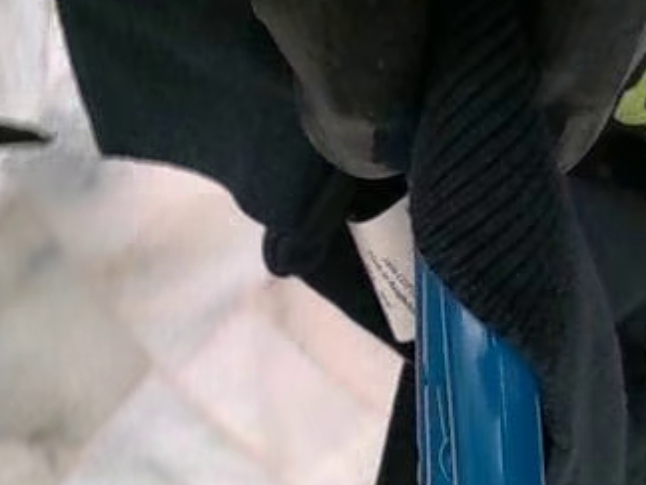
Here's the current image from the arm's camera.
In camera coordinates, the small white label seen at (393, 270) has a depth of 156mm.
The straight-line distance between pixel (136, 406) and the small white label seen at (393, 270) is 883mm.
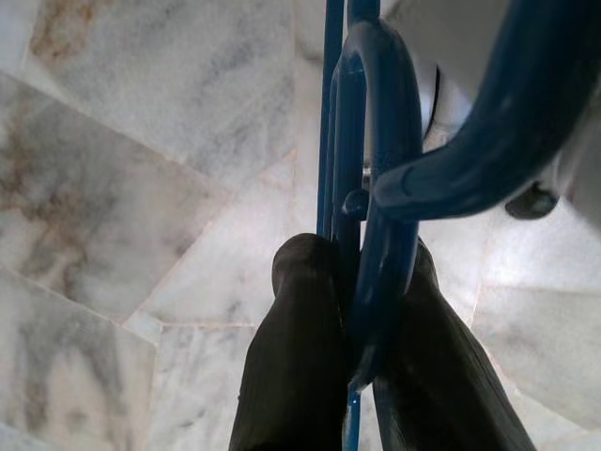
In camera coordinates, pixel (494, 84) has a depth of 52mm.
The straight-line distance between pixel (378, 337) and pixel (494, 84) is 44mm.
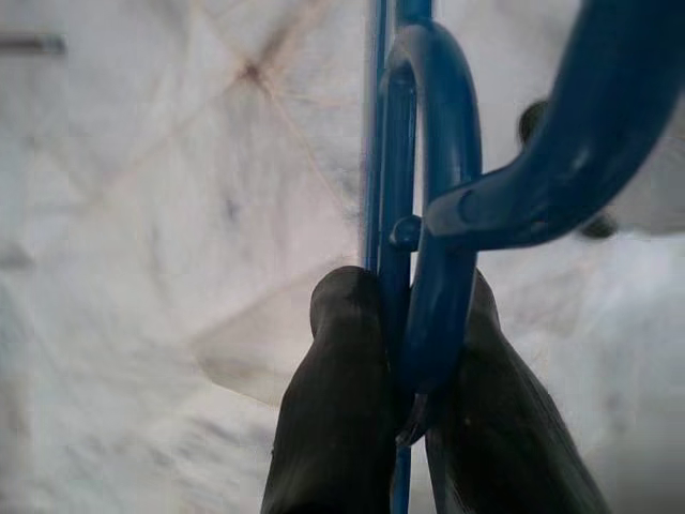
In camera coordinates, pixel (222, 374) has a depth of 770mm.
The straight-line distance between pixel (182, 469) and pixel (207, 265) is 432mm.
